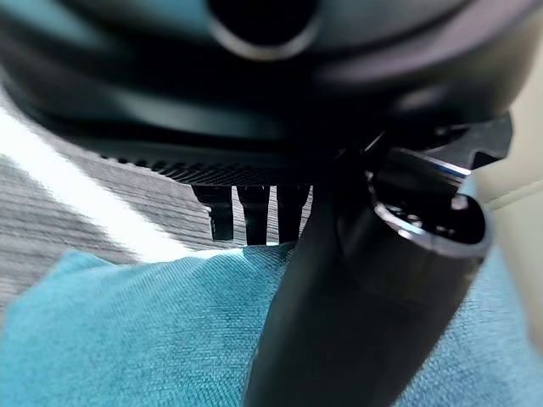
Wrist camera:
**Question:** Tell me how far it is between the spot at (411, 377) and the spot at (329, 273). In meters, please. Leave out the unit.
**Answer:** 0.040

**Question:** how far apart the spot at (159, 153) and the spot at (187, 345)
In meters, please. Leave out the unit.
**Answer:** 0.074

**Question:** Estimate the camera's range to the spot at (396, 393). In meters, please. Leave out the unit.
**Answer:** 0.075

